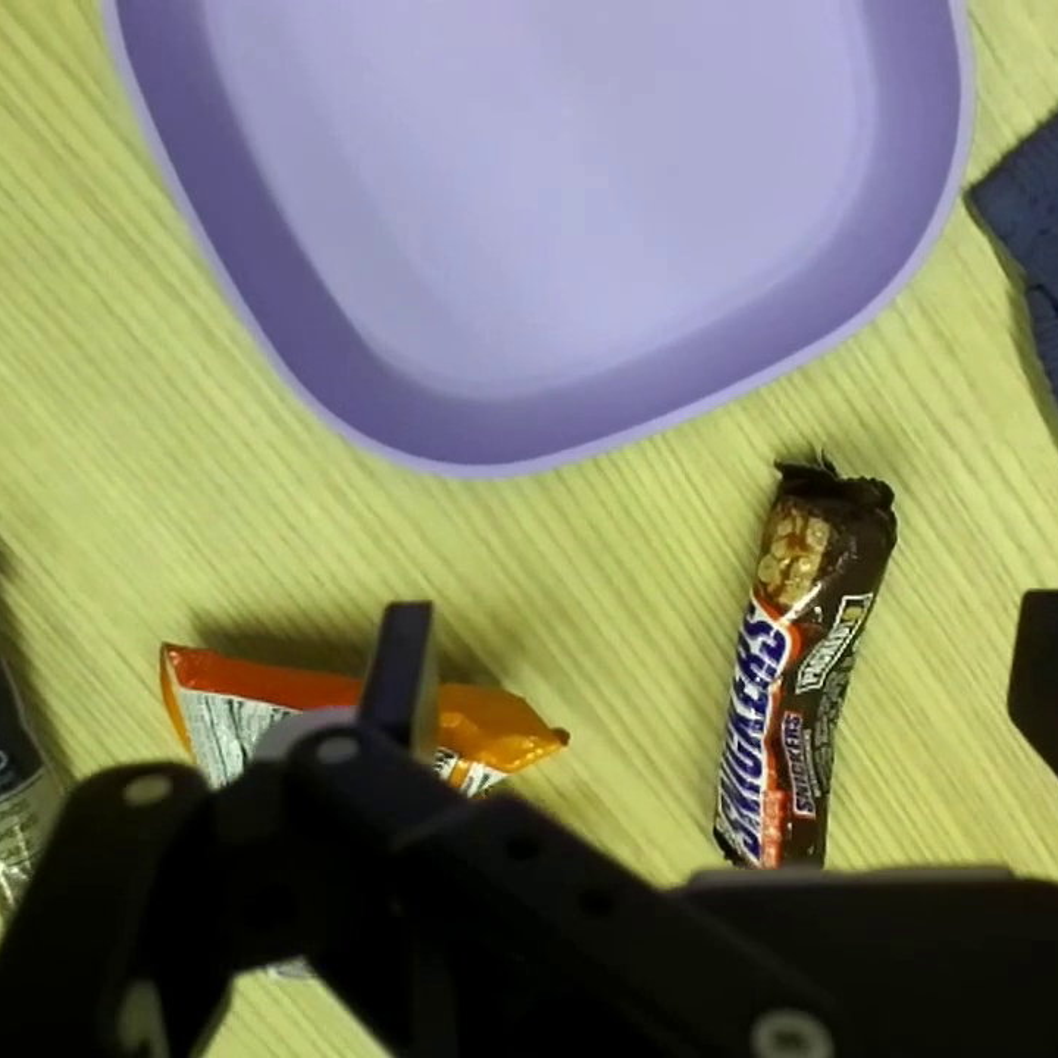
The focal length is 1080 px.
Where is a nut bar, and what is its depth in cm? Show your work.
Position in the image: (830, 531)
Endpoints: (736, 654), (848, 679)
Size in the image = √((848 − 736)² + (679 − 654)²) = 115 px
Real size ≈ 3.0 cm
Depth = focal length × real size / size in the image = 1080 × 3.0 / 115 = 28.2 cm
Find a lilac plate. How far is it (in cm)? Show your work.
Position in the image: (556, 207)
Endpoints: (199, 238), (933, 238)
Size in the image = 933 − 199 = 734 px
Real size ≈ 18.2 cm
Depth = focal length × real size / size in the image = 1080 × 18.2 / 734 = 26.8 cm
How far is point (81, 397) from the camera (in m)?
0.309
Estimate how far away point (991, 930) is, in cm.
9.1
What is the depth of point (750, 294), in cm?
29.0
